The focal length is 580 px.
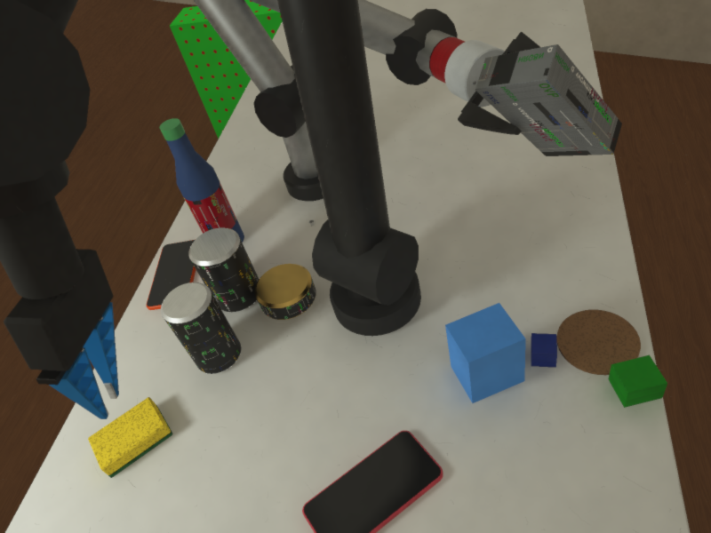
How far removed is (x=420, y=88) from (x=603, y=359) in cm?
71.0

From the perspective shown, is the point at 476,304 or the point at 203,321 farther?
the point at 476,304

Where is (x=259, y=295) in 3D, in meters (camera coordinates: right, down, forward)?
(-0.138, 0.041, 0.834)

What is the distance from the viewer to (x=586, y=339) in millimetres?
717

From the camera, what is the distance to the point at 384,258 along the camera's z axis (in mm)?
698

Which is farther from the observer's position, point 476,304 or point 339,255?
point 476,304

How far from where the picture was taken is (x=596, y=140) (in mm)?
683

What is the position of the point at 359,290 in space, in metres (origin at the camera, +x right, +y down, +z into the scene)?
(0.005, 0.030, 0.733)

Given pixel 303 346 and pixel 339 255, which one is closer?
pixel 339 255

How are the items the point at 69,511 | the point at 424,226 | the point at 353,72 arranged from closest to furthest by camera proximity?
the point at 353,72 → the point at 69,511 → the point at 424,226

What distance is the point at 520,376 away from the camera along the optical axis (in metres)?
0.69

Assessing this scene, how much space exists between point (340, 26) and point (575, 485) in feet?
1.68

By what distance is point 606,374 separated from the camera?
68.3cm

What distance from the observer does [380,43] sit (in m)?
0.87

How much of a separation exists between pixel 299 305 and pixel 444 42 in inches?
16.56

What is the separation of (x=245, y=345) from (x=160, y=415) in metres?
0.14

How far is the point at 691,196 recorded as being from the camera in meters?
2.04

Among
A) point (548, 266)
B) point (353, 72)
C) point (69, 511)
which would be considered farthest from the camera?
point (548, 266)

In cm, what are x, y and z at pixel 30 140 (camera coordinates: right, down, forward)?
(-17.6, -6.8, 31.6)

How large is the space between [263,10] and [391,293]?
1.74 m

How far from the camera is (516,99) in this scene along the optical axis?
652 millimetres

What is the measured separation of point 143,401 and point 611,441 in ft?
1.85

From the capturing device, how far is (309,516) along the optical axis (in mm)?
630
